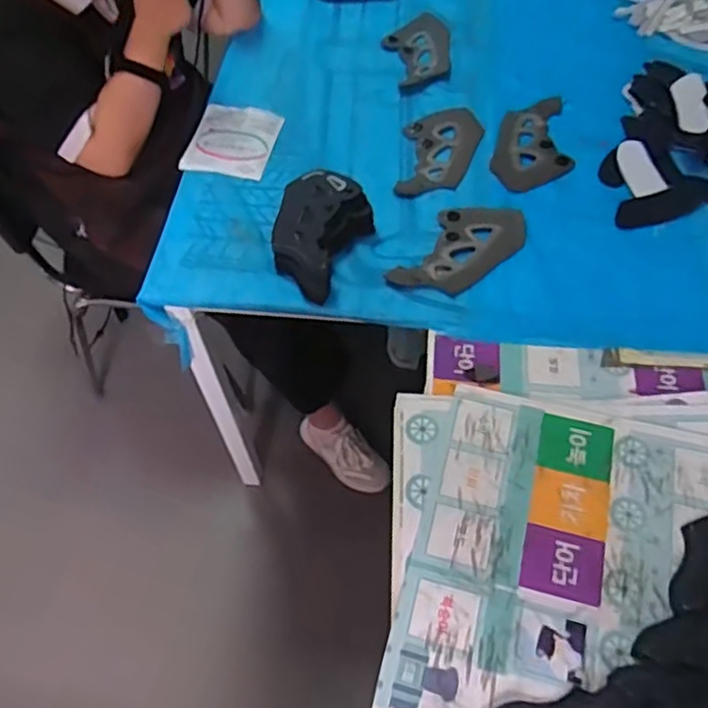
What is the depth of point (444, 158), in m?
1.072
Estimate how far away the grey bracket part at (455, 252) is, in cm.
95.6
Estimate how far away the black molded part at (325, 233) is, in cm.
96.2
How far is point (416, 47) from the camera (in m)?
1.229
